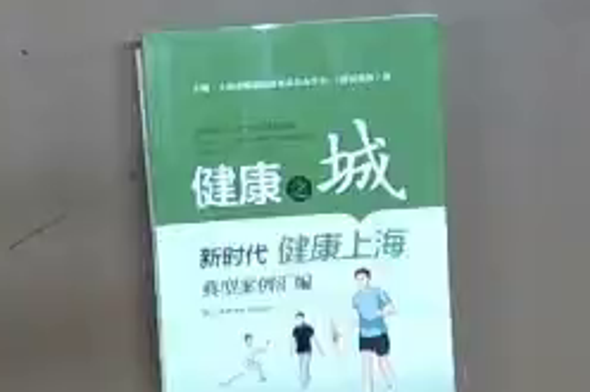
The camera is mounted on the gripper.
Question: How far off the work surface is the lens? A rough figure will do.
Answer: around 58 centimetres

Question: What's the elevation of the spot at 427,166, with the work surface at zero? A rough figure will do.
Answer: around 4 centimetres

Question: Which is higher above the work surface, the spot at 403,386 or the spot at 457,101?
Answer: the spot at 403,386

